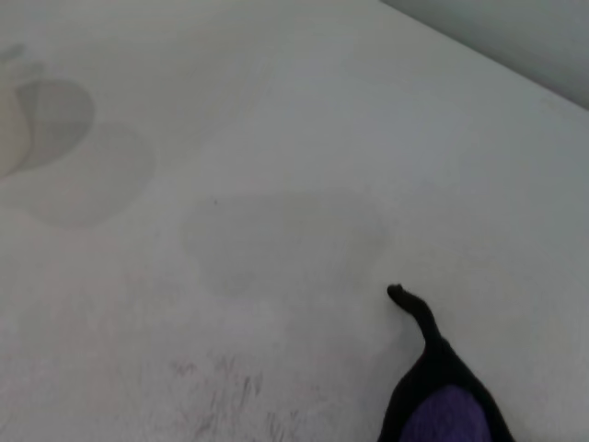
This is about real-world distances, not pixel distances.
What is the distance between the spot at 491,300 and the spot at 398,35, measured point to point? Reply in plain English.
Straight line: 20.5 centimeters.

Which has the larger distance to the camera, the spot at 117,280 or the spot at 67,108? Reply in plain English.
I'd go with the spot at 67,108.

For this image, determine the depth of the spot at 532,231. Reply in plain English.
29.0 centimeters or so.

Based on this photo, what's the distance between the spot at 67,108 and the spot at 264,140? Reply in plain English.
The distance is about 12.7 centimeters.

